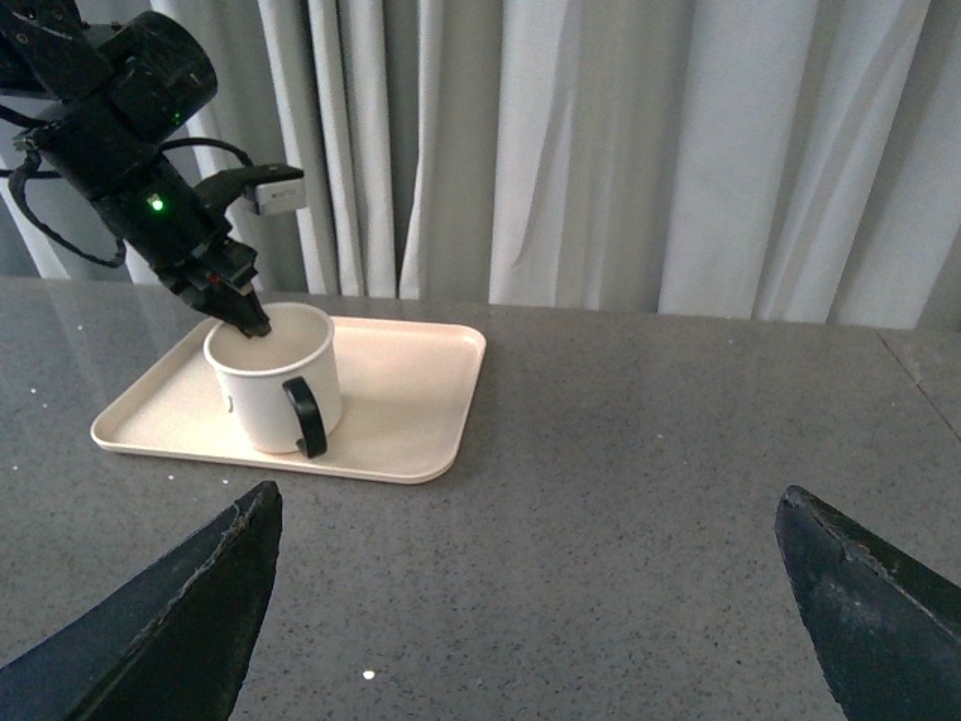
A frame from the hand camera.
(1) would 23 centimeters of forward travel leave the gripper short of the mug
Solution: yes
(2) What is the lateral distance, with direction, from the gripper tips to the mug? I need it in cm. A rough figure will do. Reply in plain English.
Solution: The lateral offset of the mug from the gripper fingertips is 15 centimeters left.
